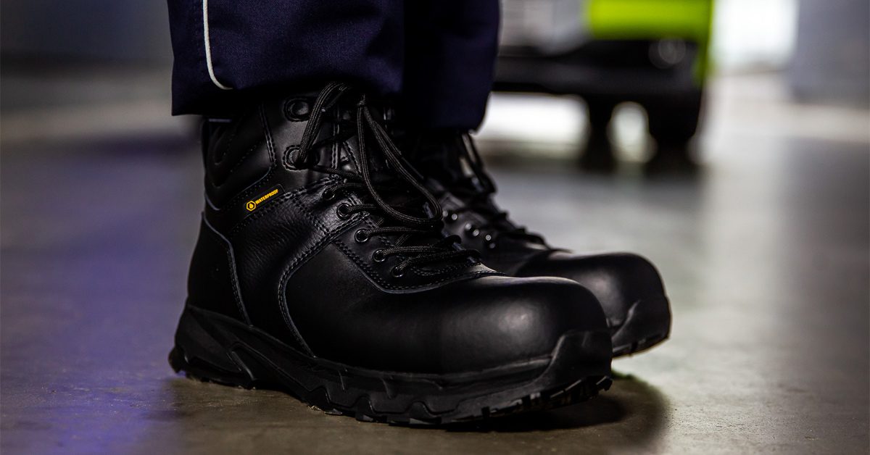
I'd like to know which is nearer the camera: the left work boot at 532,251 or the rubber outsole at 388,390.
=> rubber outsole
